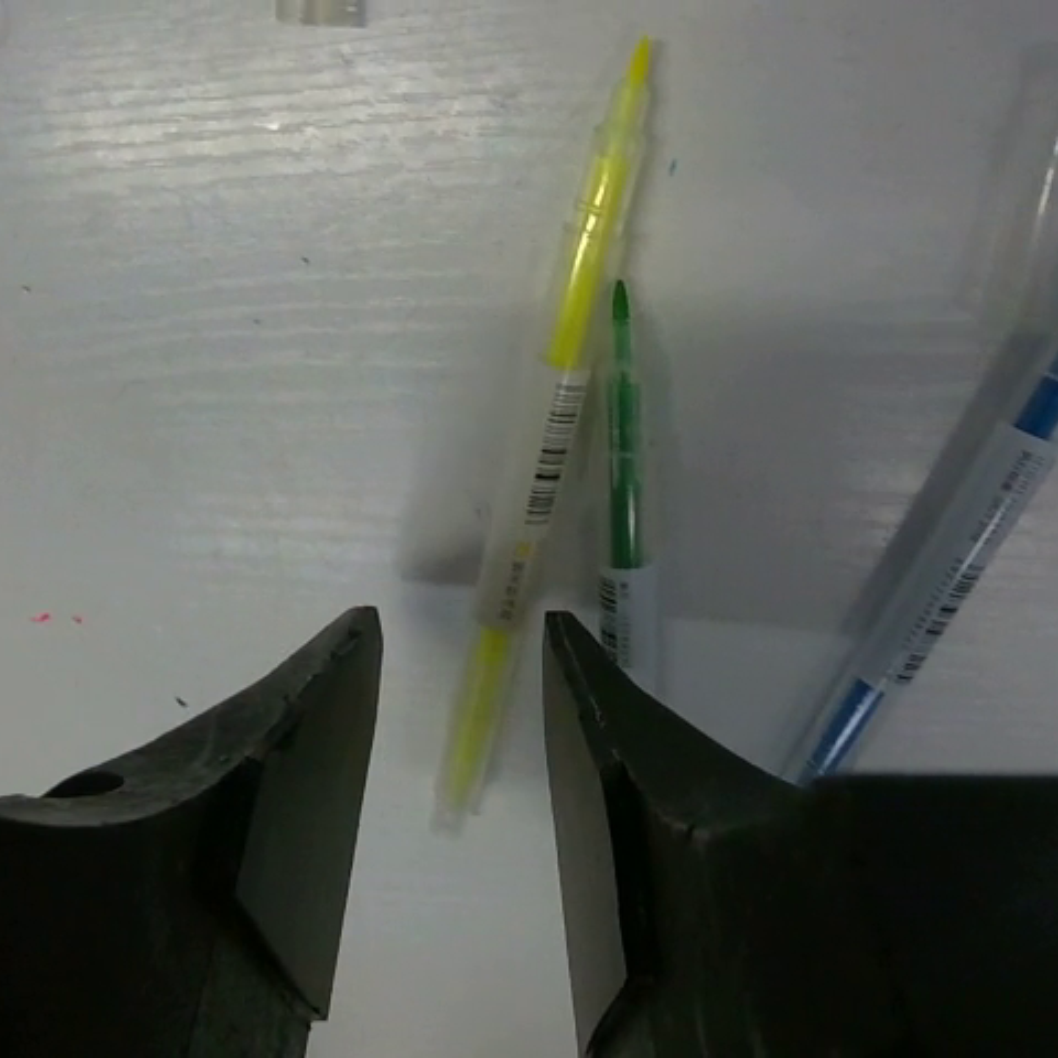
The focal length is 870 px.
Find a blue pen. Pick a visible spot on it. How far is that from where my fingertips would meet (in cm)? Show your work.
Where the fingertips would meet: at (456, 634), depth ≈ 14.9 cm
Blue pen: at (1008, 472), depth ≈ 13.4 cm
Ahead = object depth - fingertip depth = 13.4 - 14.9 = -1.5 cm
Right of the fingertips ≈ 8.6 cm
Down from the fingertips ≈ -2.7 cm
Total distance = sqrt(ahead^2 + right^2 + down^2) = sqrt((-1.5)^2 + 8.6^2 + (-2.7)^2) = 9.1 cm
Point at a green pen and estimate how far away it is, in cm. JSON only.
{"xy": [631, 574], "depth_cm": 14.6}
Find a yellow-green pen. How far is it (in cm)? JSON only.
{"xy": [527, 494], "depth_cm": 14.9}
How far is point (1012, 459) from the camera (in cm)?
13.3
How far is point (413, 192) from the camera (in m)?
0.132
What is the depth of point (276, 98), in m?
0.130
